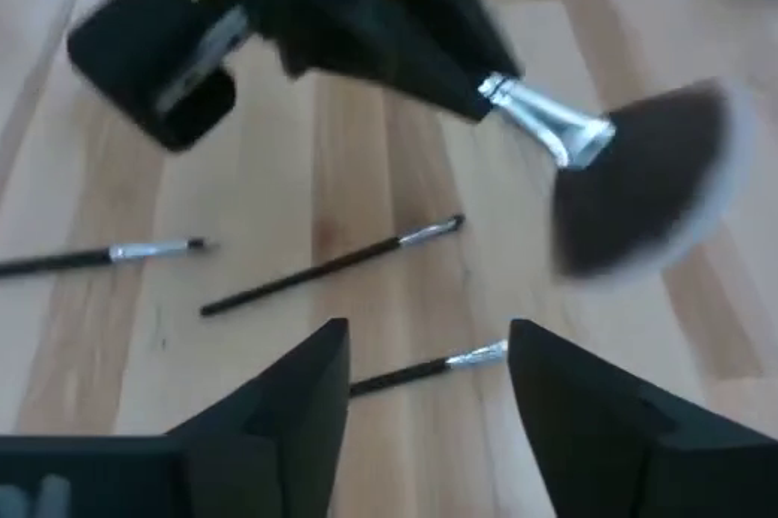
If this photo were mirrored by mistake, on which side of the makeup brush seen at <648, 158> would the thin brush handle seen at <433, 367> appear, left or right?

right

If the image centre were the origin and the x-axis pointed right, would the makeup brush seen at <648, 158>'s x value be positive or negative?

positive

